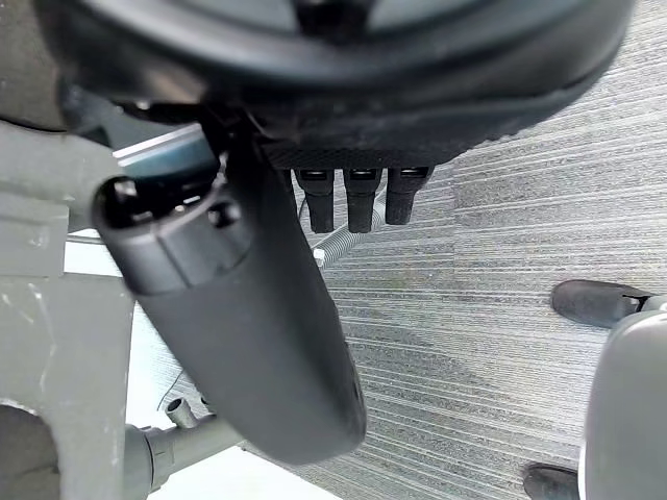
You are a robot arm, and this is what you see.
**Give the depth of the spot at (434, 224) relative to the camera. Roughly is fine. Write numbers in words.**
sixty-six centimetres

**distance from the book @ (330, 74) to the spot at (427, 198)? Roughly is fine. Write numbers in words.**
not in view

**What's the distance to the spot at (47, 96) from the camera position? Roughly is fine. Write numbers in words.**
fourteen centimetres

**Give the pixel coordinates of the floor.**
(499, 208)

